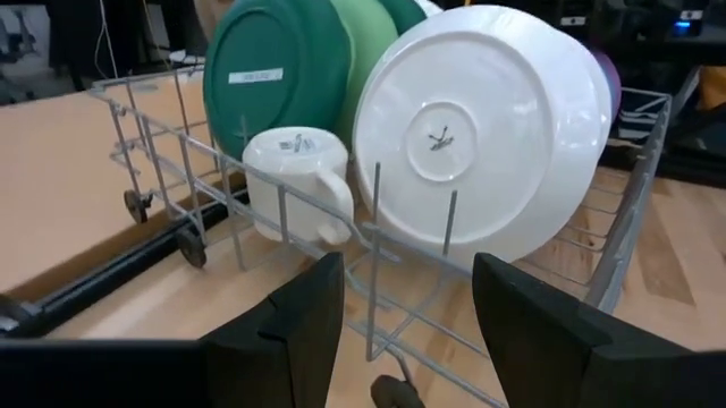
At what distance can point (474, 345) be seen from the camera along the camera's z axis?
0.32m

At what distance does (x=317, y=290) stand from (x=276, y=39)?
410 mm

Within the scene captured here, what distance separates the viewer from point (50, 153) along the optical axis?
0.64 meters

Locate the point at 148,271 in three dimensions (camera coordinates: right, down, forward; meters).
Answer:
(-0.235, 0.069, 0.391)

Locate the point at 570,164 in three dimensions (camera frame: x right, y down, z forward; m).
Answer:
(0.142, -0.030, 0.254)

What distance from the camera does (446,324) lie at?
34.3 centimetres

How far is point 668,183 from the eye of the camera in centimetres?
62.6

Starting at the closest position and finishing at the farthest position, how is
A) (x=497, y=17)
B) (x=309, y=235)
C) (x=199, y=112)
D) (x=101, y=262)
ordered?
1. (x=497, y=17)
2. (x=309, y=235)
3. (x=101, y=262)
4. (x=199, y=112)

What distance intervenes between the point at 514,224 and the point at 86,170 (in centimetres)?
65.2

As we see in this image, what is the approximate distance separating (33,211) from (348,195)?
0.46 meters

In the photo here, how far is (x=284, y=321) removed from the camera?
0.213 ft

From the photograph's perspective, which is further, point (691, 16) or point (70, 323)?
point (691, 16)

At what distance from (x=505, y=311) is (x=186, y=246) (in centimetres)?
38.4

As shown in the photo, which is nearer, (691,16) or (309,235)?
(309,235)

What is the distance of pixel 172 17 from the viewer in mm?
3584

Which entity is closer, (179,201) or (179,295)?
(179,295)

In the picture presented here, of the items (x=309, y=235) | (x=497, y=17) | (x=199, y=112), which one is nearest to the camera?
(x=497, y=17)

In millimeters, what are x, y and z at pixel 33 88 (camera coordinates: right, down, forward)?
(-2659, -951, 2899)

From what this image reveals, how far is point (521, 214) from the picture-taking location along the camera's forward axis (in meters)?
0.27

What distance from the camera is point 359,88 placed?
415mm

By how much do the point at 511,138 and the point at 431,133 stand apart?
0.212 ft

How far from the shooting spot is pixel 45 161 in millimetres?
614

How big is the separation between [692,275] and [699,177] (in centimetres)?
31.3
